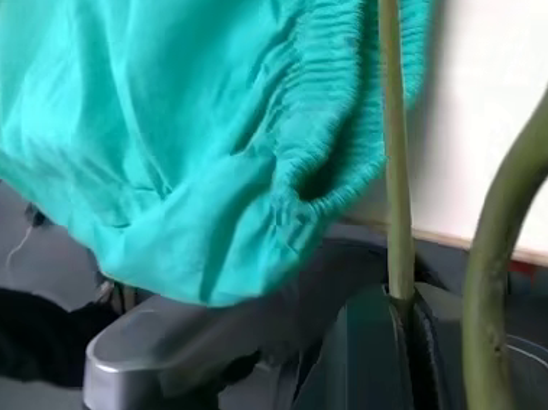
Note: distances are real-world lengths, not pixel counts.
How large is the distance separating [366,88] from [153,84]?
0.267ft

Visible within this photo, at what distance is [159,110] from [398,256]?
0.130 meters

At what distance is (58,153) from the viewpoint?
272 millimetres

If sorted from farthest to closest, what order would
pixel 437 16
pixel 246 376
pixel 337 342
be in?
pixel 246 376, pixel 437 16, pixel 337 342

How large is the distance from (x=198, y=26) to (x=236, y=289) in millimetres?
83

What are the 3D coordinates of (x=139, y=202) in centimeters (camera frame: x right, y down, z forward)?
(-5.6, -0.1, 25.0)

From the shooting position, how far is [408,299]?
8.5 cm

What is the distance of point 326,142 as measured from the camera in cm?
14.4

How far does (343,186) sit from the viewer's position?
0.142 metres

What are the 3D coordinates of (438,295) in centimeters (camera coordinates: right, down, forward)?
(2.4, 1.3, 8.1)

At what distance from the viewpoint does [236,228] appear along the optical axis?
17.1 cm

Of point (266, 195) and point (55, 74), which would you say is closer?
point (266, 195)

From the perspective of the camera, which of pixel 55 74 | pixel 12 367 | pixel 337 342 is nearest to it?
pixel 337 342

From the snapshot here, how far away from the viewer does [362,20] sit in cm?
15.3

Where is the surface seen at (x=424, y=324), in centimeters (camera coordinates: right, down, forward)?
(2.0, 1.6, 7.2)

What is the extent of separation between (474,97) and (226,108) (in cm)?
8.2

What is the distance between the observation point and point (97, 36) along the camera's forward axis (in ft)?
0.763

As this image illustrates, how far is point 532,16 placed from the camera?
0.427 feet

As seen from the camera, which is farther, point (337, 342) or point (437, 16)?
point (437, 16)

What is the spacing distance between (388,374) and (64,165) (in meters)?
0.247

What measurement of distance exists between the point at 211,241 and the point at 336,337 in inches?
4.05

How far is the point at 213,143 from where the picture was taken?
7.41 inches
